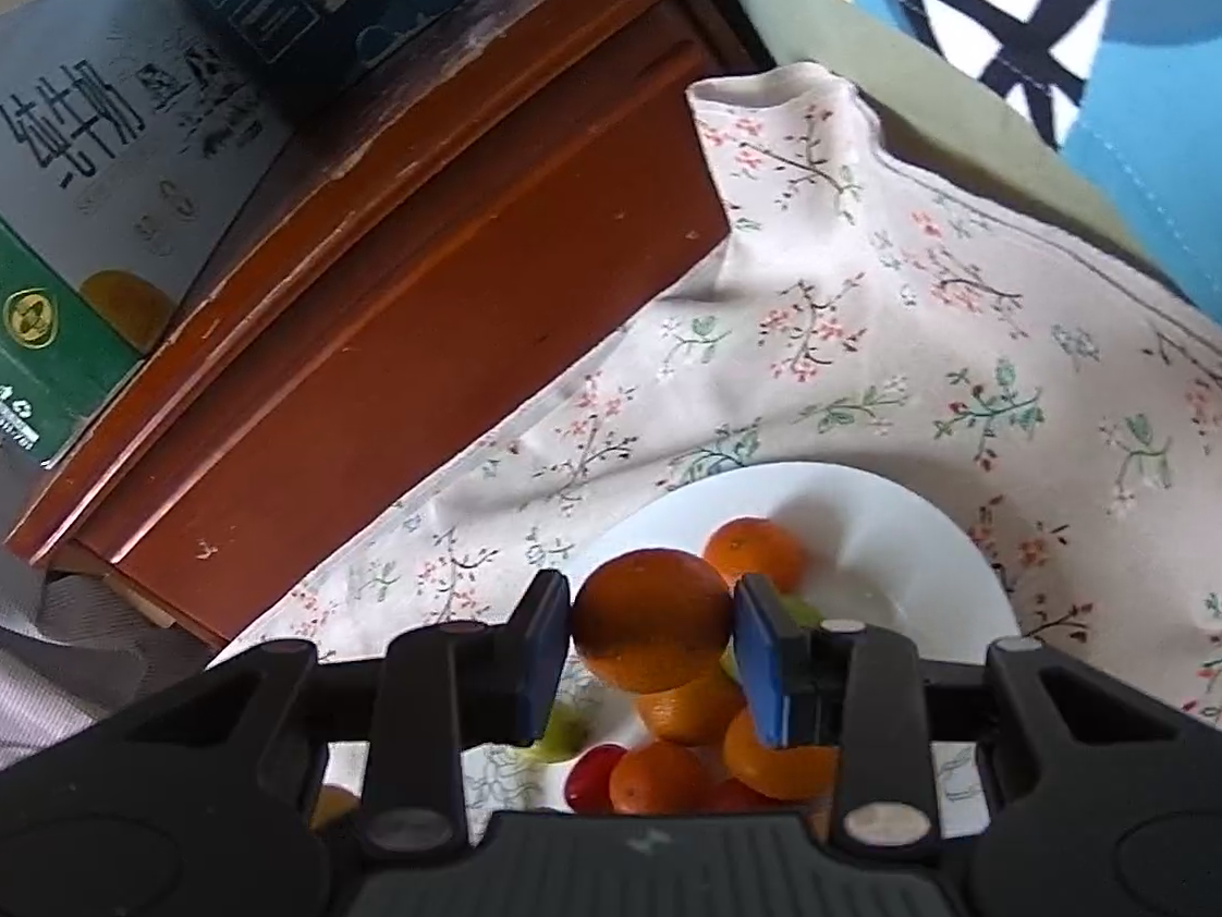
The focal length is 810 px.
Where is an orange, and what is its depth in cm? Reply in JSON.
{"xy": [655, 613], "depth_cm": 13.6}
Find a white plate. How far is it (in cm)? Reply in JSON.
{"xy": [890, 560], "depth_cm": 24.1}
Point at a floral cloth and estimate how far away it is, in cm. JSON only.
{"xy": [1187, 515], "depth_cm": 17.7}
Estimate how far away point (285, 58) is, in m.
0.512
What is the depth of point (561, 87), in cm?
32.3
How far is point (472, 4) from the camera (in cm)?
41.3
